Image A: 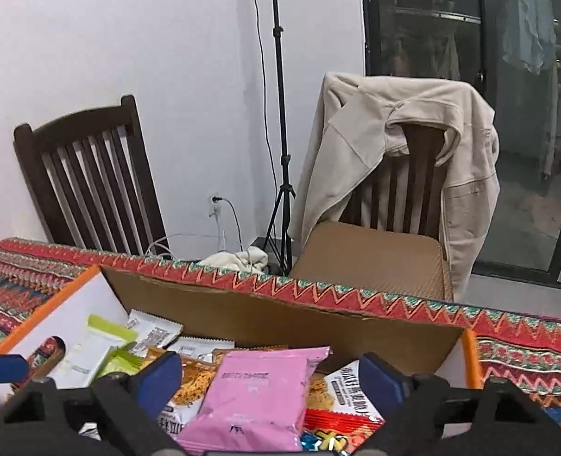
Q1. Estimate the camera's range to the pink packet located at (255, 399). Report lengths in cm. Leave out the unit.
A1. 17.2

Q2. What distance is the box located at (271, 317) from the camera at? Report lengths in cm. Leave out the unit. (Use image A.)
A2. 24.7

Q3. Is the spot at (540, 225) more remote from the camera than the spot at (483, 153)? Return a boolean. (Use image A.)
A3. true

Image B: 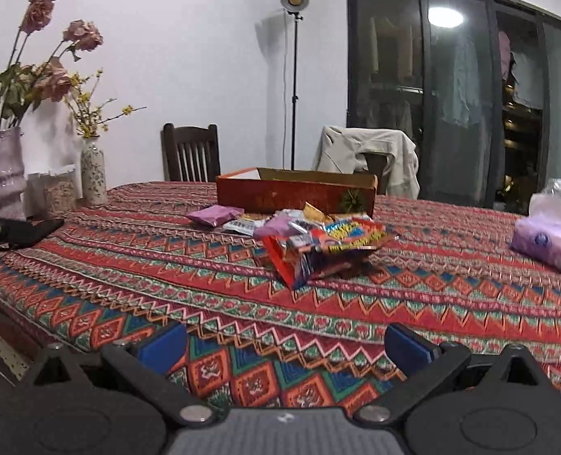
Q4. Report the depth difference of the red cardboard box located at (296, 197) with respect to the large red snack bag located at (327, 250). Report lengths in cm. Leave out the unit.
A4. 25.9

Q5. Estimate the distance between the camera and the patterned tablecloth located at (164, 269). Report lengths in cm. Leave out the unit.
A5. 35.2

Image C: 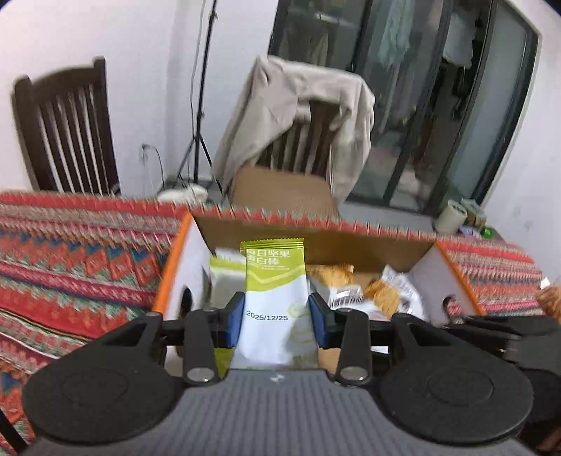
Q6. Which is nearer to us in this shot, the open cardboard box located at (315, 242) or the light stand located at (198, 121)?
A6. open cardboard box

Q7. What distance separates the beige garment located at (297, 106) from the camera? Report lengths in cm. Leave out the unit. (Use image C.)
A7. 89.4

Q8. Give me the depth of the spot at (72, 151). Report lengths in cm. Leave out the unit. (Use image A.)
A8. 72.6

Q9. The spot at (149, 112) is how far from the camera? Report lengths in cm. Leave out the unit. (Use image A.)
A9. 102.7

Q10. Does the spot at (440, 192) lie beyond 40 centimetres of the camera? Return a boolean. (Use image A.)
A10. true

